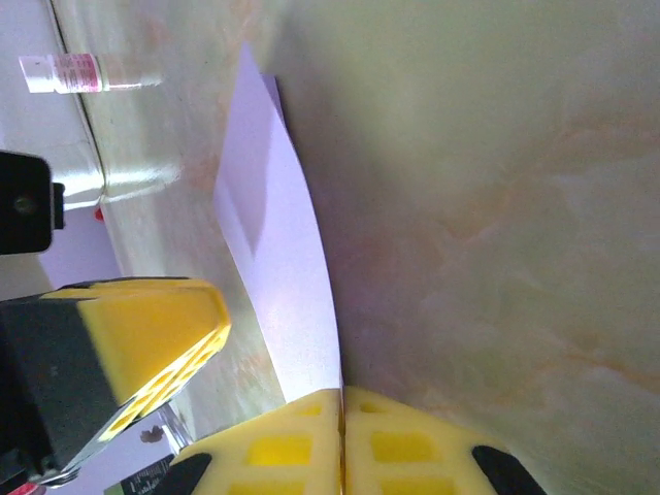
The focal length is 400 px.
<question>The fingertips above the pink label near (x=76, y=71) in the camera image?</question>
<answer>No</answer>
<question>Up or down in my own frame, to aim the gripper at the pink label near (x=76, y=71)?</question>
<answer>Up</answer>
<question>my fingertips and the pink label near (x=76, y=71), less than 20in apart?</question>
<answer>Yes</answer>
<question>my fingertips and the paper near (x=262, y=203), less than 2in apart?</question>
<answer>No</answer>
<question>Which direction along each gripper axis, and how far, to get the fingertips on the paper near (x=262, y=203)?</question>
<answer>Left: 1.1in, up: 1.0in and forward: 2.8in</answer>
